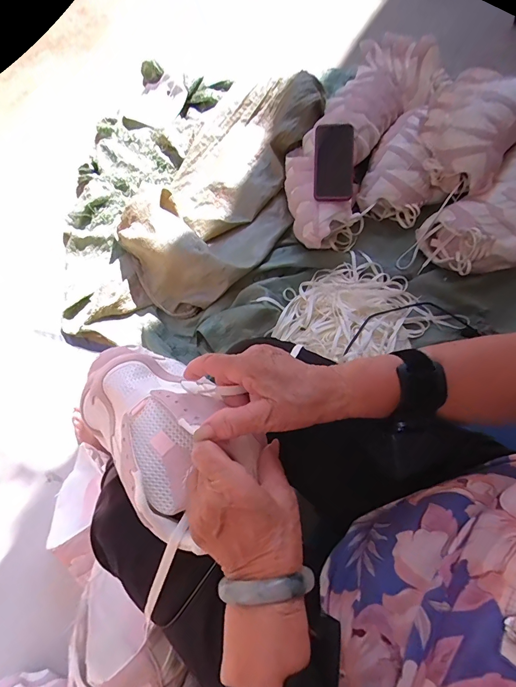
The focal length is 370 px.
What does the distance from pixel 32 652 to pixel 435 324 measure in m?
1.006

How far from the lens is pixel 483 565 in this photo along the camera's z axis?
22.1 centimetres

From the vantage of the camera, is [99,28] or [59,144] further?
[99,28]

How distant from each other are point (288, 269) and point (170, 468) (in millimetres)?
620

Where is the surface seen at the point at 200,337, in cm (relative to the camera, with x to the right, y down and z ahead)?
(-12.4, -1.4, 80.1)

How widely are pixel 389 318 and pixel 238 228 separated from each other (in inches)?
16.03

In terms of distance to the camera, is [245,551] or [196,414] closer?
[245,551]

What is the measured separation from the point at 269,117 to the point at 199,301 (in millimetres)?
516

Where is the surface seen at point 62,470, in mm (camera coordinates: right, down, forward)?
(-400, 261, 767)

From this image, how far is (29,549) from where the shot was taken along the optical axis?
2.359 ft

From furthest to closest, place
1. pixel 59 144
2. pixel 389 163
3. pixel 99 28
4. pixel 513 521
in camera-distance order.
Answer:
pixel 99 28
pixel 59 144
pixel 389 163
pixel 513 521

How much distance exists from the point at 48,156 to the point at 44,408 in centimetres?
72.2

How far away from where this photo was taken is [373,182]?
2.851 feet

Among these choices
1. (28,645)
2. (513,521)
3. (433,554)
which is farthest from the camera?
(28,645)

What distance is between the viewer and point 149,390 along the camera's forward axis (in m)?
0.363

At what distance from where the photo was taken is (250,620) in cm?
23.6

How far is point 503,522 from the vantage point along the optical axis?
23.2 centimetres

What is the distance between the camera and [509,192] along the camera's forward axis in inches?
31.03

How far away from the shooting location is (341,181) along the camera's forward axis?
81.6 centimetres

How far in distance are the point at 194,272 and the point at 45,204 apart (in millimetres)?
513

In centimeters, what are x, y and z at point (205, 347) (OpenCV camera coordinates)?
(-11.4, 0.9, 81.0)

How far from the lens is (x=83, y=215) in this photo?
0.929 meters

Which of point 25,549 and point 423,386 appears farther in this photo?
point 25,549
